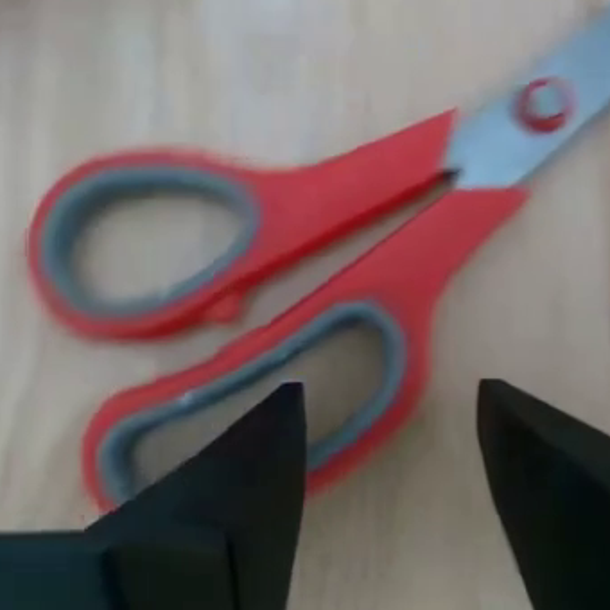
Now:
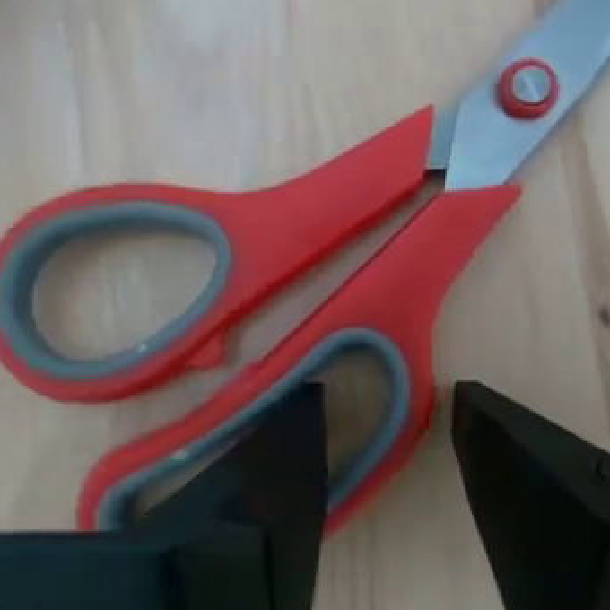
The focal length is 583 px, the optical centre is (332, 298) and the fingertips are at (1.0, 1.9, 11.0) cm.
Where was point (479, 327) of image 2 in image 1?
[487, 315]
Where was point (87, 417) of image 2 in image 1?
[108, 353]
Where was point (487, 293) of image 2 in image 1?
[497, 284]
